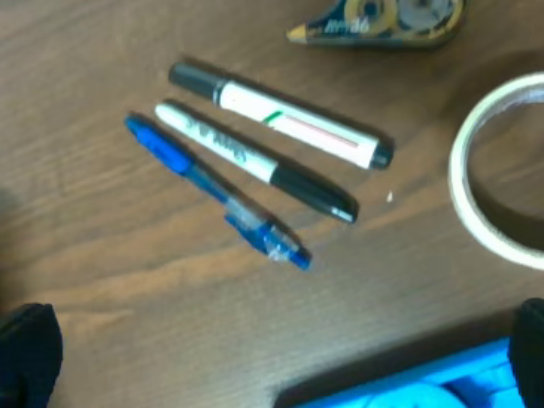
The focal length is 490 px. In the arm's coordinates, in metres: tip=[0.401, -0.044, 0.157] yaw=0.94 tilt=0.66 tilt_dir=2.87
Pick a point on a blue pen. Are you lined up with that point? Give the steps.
Blue pen: at (261, 233)
Going straight down, the gripper lands at: (364, 284)
Offset right in the picture ≈ -0.053 m
Offset up in the picture ≈ 0.027 m
Picture right, in the arm's axes = (cos(yaw), sin(yaw)) = (cos(0.94), sin(0.94)) = (0.590, 0.808)
Picture up, in the arm's axes = (-sin(yaw), cos(yaw)) = (-0.808, 0.590)
Move = offset right × picture right + offset up × picture up = -0.053 × (0.590, 0.808) + 0.027 × (-0.808, 0.590) = (-0.053, -0.027) m
Target = tip + move = (0.401, -0.044) + (-0.053, -0.027) = (0.348, -0.071) m
Distance to move = √((-0.053)² + (-0.027)²) = 0.059 m
Lined up (within 0.02 m)? 0.059 ≥ 0.02, so no
